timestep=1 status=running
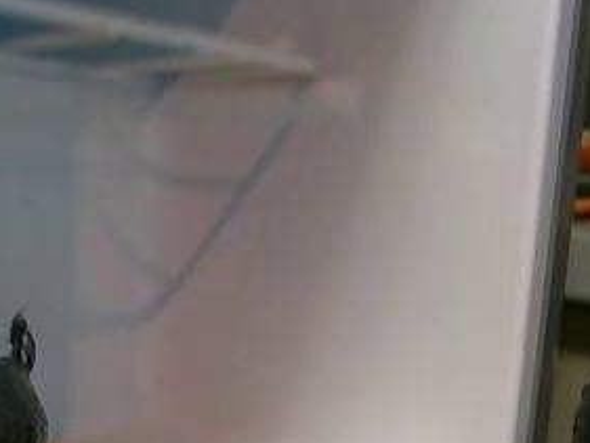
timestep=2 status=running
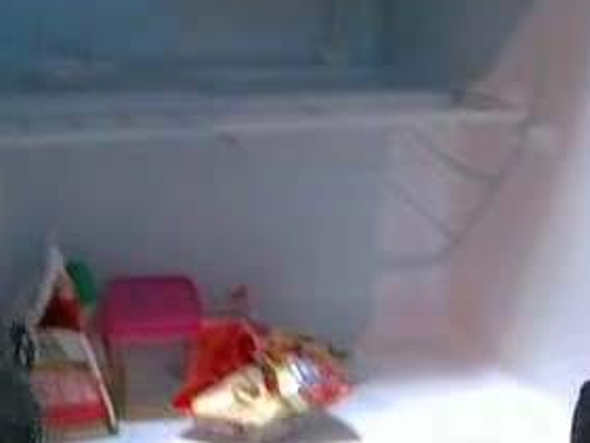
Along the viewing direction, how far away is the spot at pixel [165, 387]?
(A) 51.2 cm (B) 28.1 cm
(A)
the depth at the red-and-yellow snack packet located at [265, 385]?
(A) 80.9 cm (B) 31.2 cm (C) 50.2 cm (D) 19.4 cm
(C)
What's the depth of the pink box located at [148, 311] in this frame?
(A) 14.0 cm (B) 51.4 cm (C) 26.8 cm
(B)
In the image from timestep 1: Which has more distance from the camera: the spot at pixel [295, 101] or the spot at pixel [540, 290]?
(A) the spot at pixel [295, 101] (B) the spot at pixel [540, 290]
(A)
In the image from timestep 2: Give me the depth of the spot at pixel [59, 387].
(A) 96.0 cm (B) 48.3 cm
(B)
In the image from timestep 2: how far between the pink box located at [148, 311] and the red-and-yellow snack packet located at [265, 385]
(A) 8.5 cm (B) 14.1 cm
(A)
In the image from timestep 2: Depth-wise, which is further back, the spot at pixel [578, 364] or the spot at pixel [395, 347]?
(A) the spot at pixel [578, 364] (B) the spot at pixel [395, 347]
(B)
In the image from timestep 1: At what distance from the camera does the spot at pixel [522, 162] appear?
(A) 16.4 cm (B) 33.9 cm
(B)
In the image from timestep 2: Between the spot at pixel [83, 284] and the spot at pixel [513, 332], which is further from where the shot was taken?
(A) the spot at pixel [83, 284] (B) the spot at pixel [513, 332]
(B)
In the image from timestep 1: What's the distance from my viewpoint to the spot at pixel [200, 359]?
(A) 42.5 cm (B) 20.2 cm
(A)
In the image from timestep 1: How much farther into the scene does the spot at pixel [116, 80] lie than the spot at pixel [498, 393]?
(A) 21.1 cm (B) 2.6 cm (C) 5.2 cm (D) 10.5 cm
(C)
